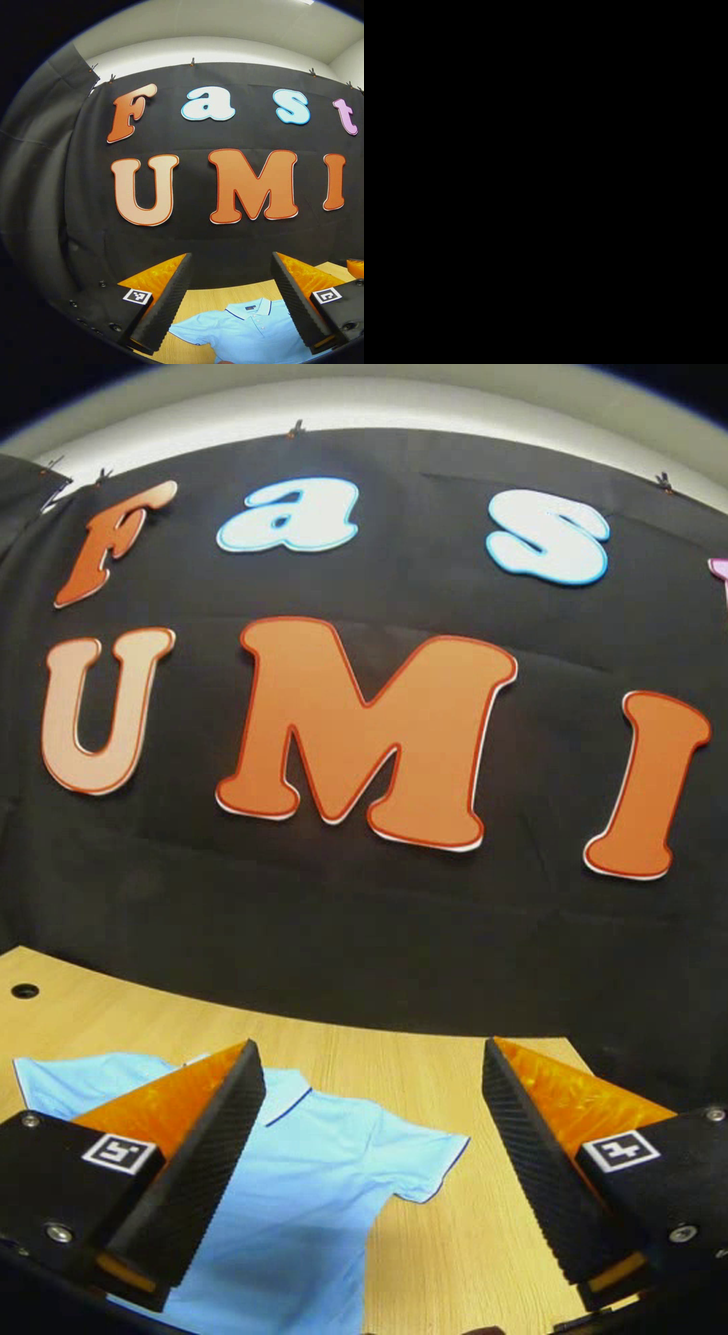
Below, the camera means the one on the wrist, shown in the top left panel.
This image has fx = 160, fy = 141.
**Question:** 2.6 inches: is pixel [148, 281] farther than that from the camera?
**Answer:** yes

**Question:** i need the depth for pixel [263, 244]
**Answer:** 21.4 inches

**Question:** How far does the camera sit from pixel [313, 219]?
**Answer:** 19.5 inches

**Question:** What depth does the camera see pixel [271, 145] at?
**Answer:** 22.1 inches

